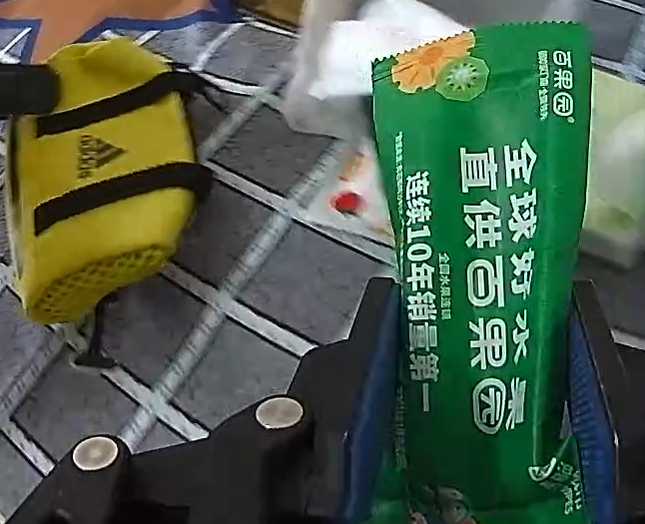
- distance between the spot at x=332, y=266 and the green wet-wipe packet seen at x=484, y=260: 8.7 cm
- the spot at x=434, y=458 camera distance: 10.9 cm
